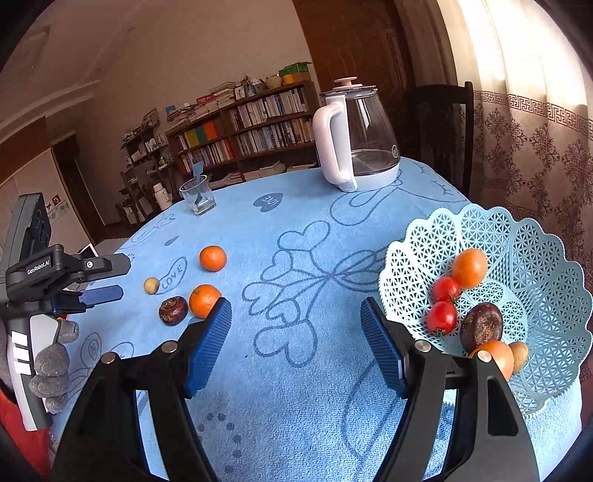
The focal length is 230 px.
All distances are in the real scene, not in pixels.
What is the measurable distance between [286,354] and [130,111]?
3534 millimetres

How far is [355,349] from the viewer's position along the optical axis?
171mm

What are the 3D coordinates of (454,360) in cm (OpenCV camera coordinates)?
(6.1, 4.5, 6.2)

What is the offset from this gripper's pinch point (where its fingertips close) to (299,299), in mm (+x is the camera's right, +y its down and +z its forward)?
(5, 22, 103)

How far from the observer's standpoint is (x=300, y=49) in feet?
4.593

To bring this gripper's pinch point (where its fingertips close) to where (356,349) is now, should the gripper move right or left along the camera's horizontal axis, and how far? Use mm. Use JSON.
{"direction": "right", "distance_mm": 51}

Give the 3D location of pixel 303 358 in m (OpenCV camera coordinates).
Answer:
(0.008, 0.099, 0.177)

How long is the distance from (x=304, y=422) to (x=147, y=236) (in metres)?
0.531

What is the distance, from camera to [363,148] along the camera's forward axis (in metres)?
0.358

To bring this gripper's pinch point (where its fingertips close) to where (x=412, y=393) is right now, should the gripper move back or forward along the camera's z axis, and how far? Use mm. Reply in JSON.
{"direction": "back", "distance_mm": 76}

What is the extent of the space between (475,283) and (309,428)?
0.187 meters

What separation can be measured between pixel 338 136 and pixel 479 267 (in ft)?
0.918

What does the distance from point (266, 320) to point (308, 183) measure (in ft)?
1.093

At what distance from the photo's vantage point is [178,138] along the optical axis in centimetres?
211.5

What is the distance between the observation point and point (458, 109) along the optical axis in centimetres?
75.1

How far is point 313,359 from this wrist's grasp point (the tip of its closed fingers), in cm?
7.7

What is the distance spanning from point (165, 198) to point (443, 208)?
211.5 centimetres

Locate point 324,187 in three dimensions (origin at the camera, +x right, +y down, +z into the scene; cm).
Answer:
(6.2, -11.1, 44.5)

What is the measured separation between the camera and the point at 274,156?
2.004 m

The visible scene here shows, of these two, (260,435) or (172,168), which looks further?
(172,168)

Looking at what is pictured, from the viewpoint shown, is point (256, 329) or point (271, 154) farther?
point (271, 154)

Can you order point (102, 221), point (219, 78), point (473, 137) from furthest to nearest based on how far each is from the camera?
point (102, 221) > point (219, 78) > point (473, 137)

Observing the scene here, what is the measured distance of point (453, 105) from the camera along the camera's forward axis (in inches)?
29.88

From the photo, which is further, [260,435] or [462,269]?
[462,269]

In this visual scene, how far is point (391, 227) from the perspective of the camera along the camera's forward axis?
0.922 ft

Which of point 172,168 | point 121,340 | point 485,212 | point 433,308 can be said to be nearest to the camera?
point 433,308

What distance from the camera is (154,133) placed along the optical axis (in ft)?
7.508
